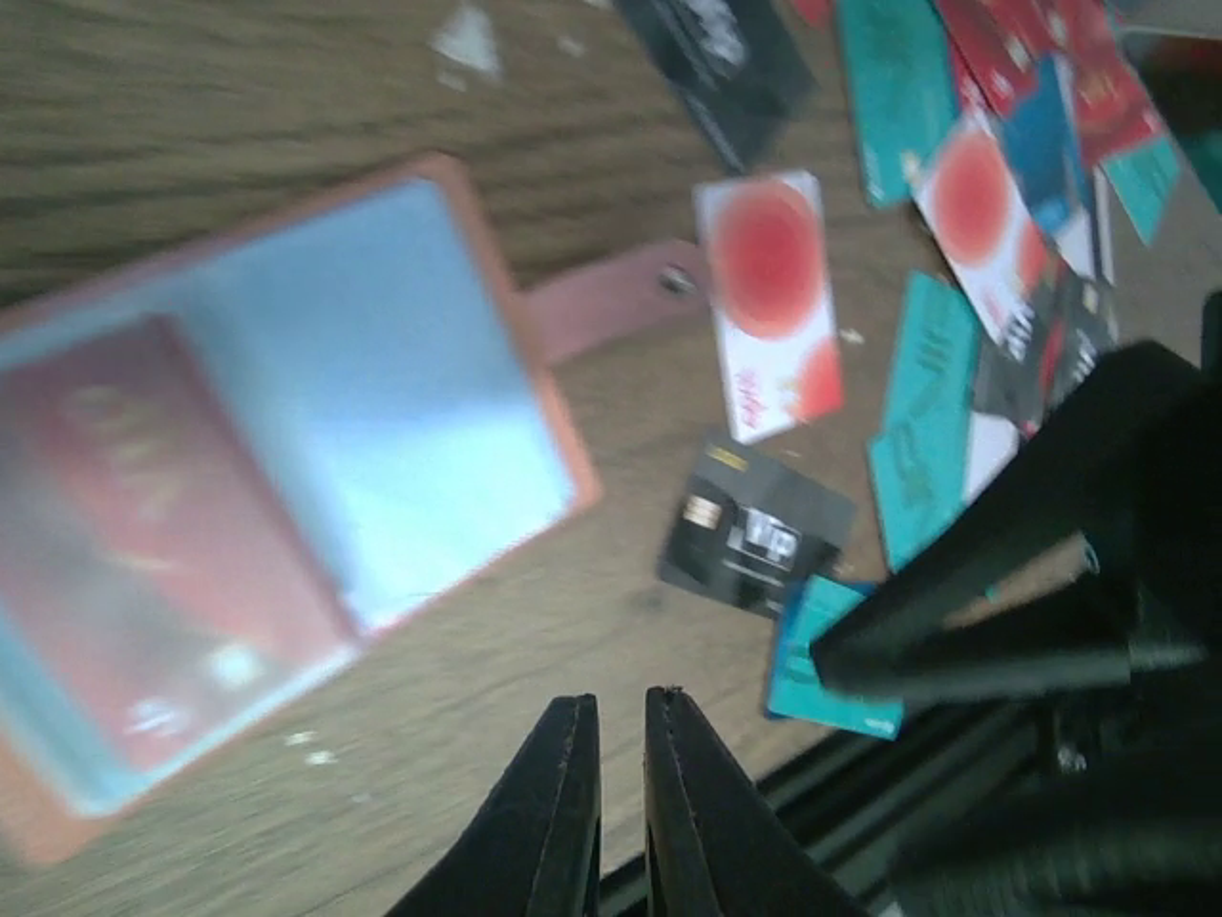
> Suppose you trimmed away the left half of the picture. Would most of the teal card at <795, 692> remain?
Yes
> If the blue card at <940, 329> were pushed to the right in the image, would it end up nearer the photo's centre?
No
> Measuring distance in pixels from the image's bottom edge, which of the teal card at <795, 692> or the blue card at <940, 329> is closer?
The teal card
> If the wrist turned the camera away from the blue card at <940, 329>, would it be turning left or right?
Left
> If the teal card at <795, 692> were shoved to the left across the picture, would it head toward the middle or the edge?
The middle
